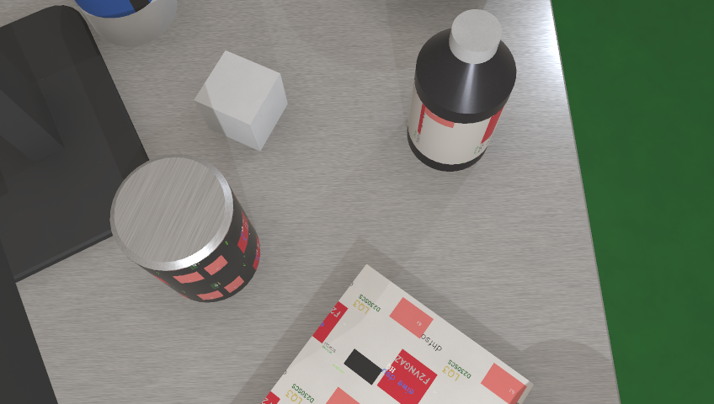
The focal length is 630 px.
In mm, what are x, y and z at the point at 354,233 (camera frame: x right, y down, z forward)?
(-2, 24, 480)

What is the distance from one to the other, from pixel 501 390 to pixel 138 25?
0.401m

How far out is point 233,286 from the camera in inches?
17.44

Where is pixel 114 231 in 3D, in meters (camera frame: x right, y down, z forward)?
(-0.143, 0.018, 0.369)

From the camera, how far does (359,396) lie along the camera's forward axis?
42.4 cm

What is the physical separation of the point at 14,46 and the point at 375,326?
0.384 meters

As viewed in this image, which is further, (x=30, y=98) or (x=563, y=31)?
(x=563, y=31)

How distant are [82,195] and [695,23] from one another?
1.236 metres

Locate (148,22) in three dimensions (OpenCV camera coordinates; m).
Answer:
(-0.173, -0.149, 0.520)

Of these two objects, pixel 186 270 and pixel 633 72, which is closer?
pixel 186 270

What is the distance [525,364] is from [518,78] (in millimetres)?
233

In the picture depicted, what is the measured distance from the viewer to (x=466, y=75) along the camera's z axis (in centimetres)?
38.8

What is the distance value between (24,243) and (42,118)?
9.6cm

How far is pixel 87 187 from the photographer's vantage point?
1.591 feet

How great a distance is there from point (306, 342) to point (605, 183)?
2.834ft

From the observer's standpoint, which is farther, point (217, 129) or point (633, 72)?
point (633, 72)

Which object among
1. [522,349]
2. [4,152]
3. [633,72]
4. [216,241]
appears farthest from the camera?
[633,72]

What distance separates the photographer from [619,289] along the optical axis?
108.2 centimetres

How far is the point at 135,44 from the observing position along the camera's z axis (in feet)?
1.761

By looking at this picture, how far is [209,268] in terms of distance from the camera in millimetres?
384

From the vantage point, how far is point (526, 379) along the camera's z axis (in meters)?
0.426

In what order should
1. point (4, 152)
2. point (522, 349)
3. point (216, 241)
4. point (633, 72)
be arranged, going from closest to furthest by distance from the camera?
1. point (216, 241)
2. point (522, 349)
3. point (4, 152)
4. point (633, 72)

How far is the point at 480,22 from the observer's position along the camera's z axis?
0.375 metres
